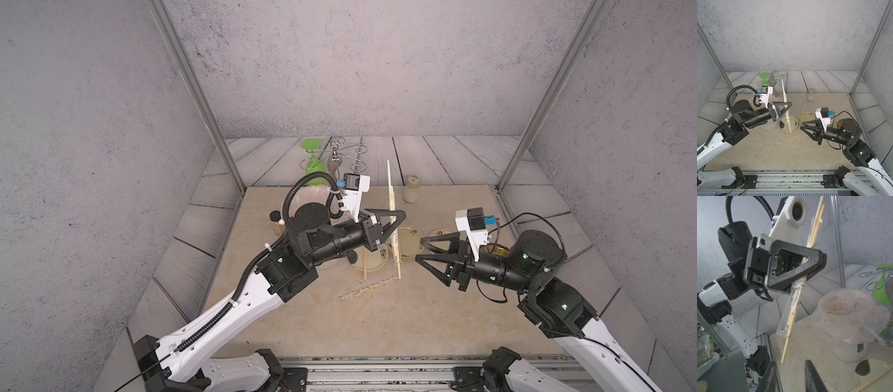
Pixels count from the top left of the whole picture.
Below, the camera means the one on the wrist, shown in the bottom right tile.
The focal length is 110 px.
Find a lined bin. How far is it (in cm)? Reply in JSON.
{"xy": [850, 349], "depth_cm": 42.7}
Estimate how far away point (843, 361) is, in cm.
47.3
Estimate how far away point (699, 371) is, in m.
0.611
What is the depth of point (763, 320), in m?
0.792
